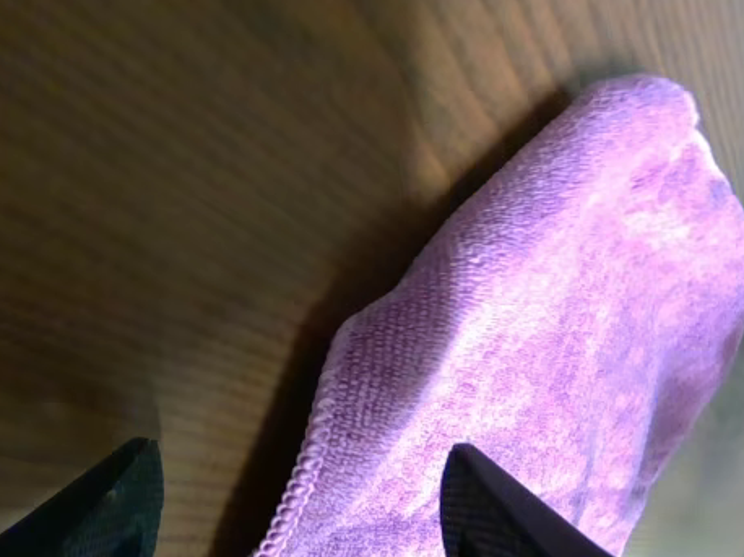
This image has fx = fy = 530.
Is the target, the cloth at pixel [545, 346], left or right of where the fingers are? right
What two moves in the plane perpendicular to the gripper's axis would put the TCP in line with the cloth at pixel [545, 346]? 8.6 cm to the right; 2.9 cm down
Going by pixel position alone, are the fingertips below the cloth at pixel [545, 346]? yes
